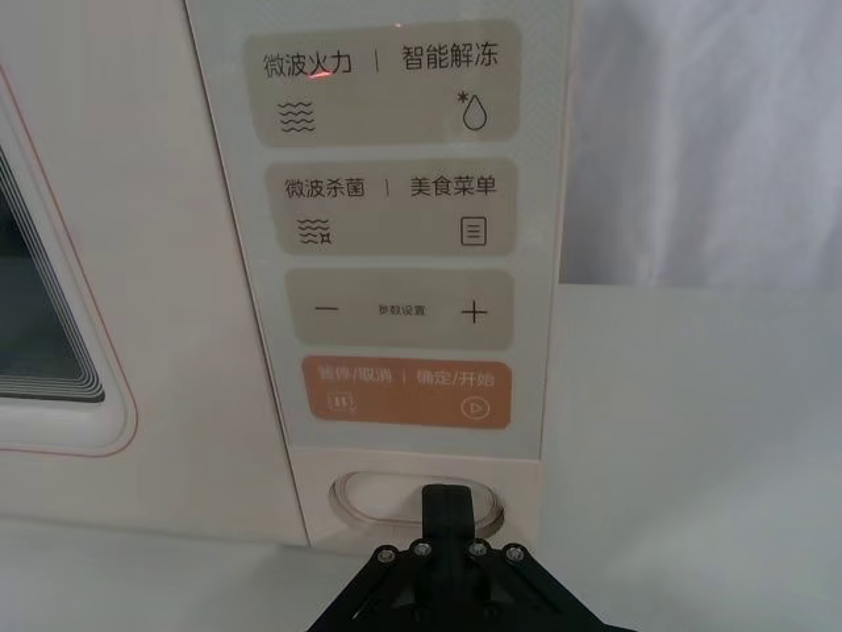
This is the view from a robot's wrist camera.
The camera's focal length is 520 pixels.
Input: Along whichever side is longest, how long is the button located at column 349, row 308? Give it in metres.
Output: 0.058
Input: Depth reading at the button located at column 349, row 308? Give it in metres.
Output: 0.136
